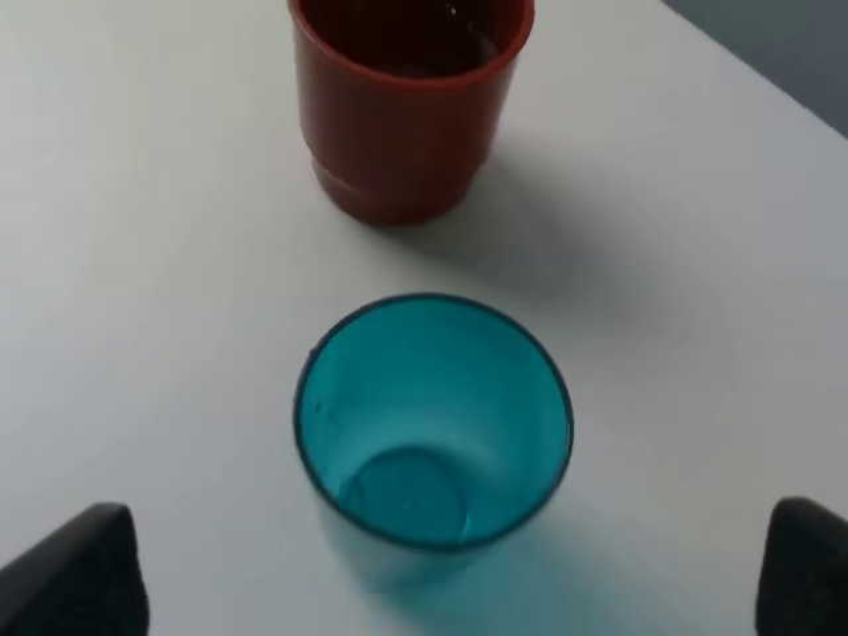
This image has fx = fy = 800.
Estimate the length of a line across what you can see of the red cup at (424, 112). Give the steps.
Physical size: about 7.2 cm
Edge pixels: (300, 112), (500, 112)
Apparent size = 500 - 300 = 200 px
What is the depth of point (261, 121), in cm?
34.4
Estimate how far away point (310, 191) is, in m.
0.33
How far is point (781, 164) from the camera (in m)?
0.37
